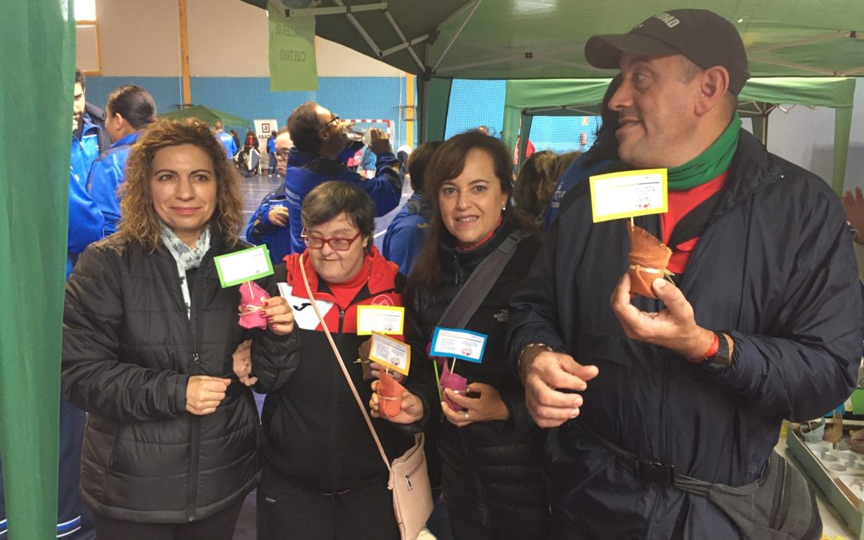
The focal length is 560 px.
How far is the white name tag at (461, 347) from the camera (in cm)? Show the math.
Opposite edges: (431, 340), (484, 348)
Real span ≈ 12.6 cm
Apparent span = √((484 − 431)² + (348 − 340)²) = 54 px
Distance from the camera = focal length × real span / apparent span = 560 × 12.6 / 54 = 130.7 cm
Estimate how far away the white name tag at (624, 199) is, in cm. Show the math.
Opposite edges: (590, 199), (668, 190)
Real span ≈ 12.7 cm
Apparent span = √((668 − 590)² + (199 − 190)²) = 79 px
Distance from the camera = focal length × real span / apparent span = 560 × 12.7 / 79 = 90.0 cm
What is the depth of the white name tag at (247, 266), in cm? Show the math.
Opposite edges: (217, 273), (270, 259)
Real span ≈ 13.0 cm
Apparent span = √((270 − 217)² + (273 − 259)²) = 55 px
Distance from the camera = focal length × real span / apparent span = 560 × 13.0 / 55 = 132.4 cm
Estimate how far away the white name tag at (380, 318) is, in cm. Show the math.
Opposite edges: (356, 320), (404, 320)
Real span ≈ 11.6 cm
Apparent span = 404 − 356 = 48 px
Distance from the camera = focal length × real span / apparent span = 560 × 11.6 / 48 = 135.3 cm
